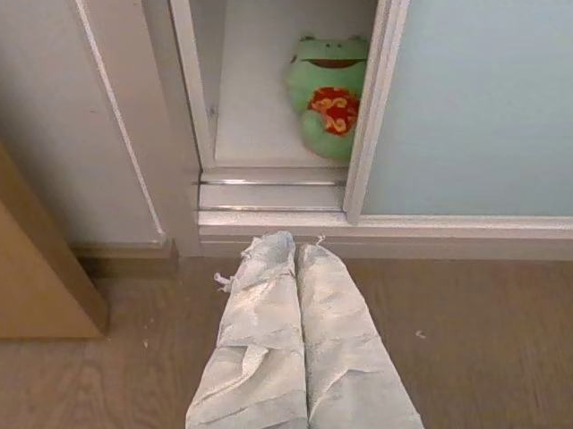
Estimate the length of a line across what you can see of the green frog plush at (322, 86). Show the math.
Real size ≈ 15.5 cm
Endpoints: (312, 151), (330, 39)
Apparent size = √((330 - 312)² + (151 - 39)²) = 113 px
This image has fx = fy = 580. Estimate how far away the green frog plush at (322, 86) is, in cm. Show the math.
Distance = focal length · real size / apparent size = 580 · 15.5 / 113 = 79.6 cm
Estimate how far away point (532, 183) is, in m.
0.686
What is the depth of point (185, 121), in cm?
68.2
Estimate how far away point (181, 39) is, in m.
0.606
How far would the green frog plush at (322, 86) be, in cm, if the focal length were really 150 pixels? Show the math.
Distance = focal length · real size / apparent size = 150 · 15.5 / 113 = 20.6 cm
